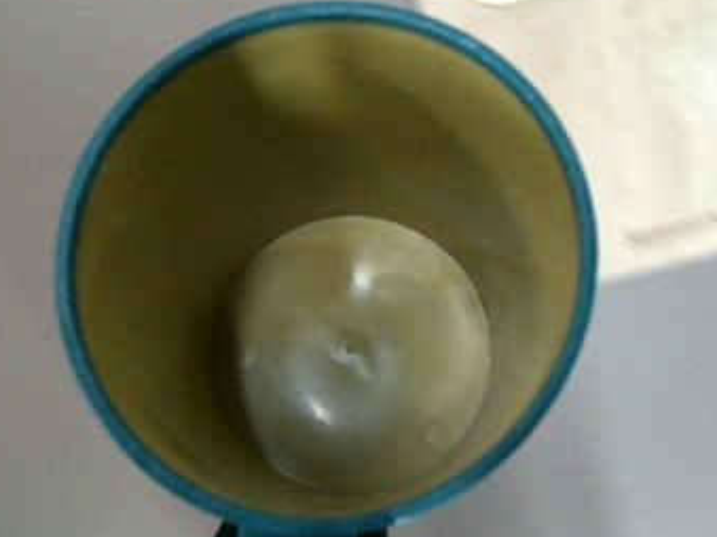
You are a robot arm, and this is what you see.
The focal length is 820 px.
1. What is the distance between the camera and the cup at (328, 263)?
~184mm
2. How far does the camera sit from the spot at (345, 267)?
~184mm
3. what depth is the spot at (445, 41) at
~111mm
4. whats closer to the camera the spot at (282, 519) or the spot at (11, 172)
the spot at (282, 519)
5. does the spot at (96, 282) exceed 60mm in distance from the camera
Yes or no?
yes
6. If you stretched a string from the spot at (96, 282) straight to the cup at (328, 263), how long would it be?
~73mm
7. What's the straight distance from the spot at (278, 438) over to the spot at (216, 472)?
~55mm
